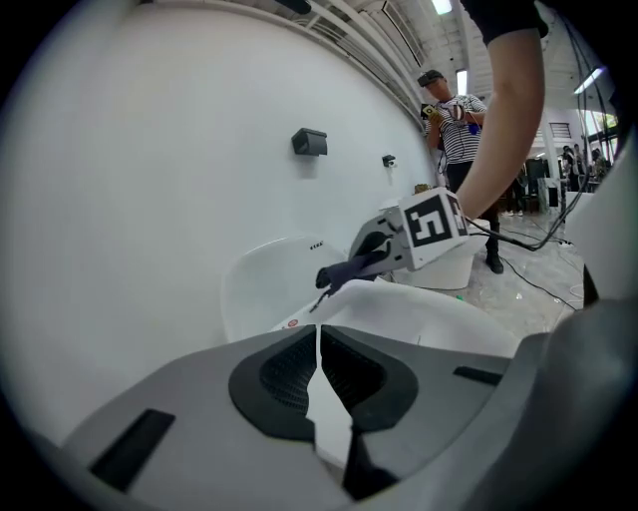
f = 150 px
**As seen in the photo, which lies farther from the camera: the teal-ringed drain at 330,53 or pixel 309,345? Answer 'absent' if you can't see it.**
absent

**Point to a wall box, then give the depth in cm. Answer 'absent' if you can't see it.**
310,142, 61.5 centimeters

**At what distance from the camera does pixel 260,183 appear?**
58.3 centimeters.

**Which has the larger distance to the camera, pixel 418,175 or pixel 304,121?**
Pixel 418,175.

